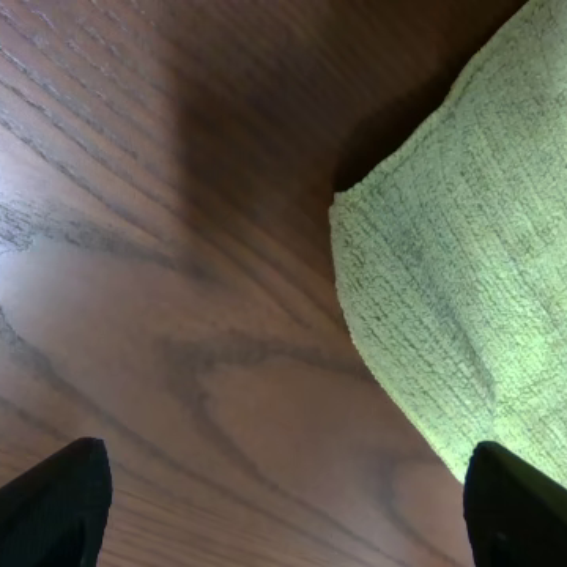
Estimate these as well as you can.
Q: How far would my fingertips travel in a straight line to get to the green cloth near column 556, row 237?
A: Close to 17.5 centimeters.
